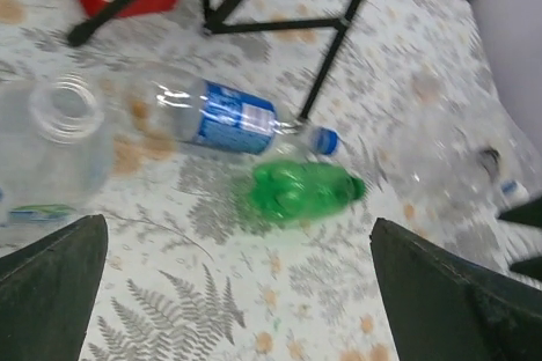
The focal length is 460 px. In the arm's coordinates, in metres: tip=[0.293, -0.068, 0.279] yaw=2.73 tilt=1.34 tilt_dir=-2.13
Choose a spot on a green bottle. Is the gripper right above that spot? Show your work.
Green bottle: pixel (292, 191)
Spot straight below the gripper: (65, 310)
Error right in the image: about 0.168 m
Error up in the image: about 0.110 m
Image right, in the arm's axes = (cos(yaw), sin(yaw)) = (cos(2.73), sin(2.73)) = (-0.916, 0.400)
Image up, in the arm's axes = (-sin(yaw), cos(yaw)) = (-0.400, -0.916)
Move = error right * image right + error up * image up = 0.168 * (-0.916, 0.400) + 0.110 * (-0.400, -0.916) = (-0.198, -0.034) m
Goal = tip + move = (0.293, -0.068) + (-0.198, -0.034) = (0.095, -0.102) m
Distance to move = sqrt((-0.198)^2 + (-0.034)^2) = 0.201 m
Lined up (within 0.02 m)? 0.201 >= 0.02, so no
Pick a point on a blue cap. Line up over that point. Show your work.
Blue cap: pixel (326, 140)
Spot straight below the gripper: (65, 310)
Error right in the image: about 0.231 m
Error up in the image: about 0.188 m
Image right, in the arm's axes = (cos(yaw), sin(yaw)) = (cos(2.73), sin(2.73)) = (-0.916, 0.400)
Image up, in the arm's axes = (-sin(yaw), cos(yaw)) = (-0.400, -0.916)
Move = error right * image right + error up * image up = 0.231 * (-0.916, 0.400) + 0.188 * (-0.400, -0.916) = (-0.287, -0.080) m
Goal = tip + move = (0.293, -0.068) + (-0.287, -0.080) = (0.006, -0.148) m
Distance to move = sqrt((-0.287)^2 + (-0.080)^2) = 0.298 m
Lined up before the move (within 0.02 m)? 0.298 >= 0.02, so no
